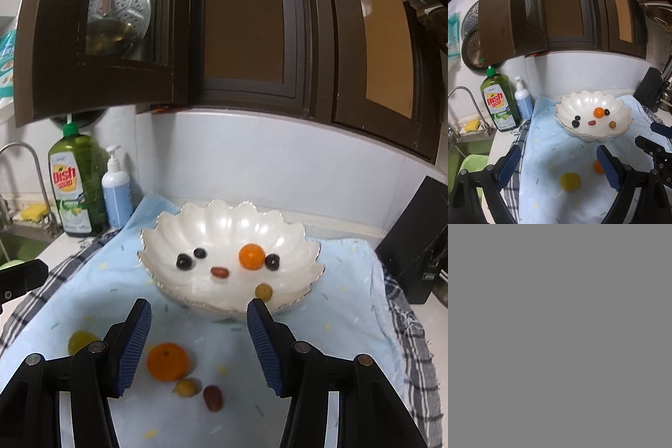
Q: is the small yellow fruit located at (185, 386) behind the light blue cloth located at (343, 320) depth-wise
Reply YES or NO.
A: NO.
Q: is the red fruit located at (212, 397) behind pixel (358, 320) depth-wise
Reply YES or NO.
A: NO.
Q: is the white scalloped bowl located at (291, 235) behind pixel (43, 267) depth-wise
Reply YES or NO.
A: YES.
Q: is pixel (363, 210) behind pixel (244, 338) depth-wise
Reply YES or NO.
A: YES.
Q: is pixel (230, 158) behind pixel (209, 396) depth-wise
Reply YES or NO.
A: YES.
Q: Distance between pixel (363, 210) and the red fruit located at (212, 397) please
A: Around 47.8 cm, point to point.
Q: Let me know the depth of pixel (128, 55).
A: Its depth is about 32.8 cm.
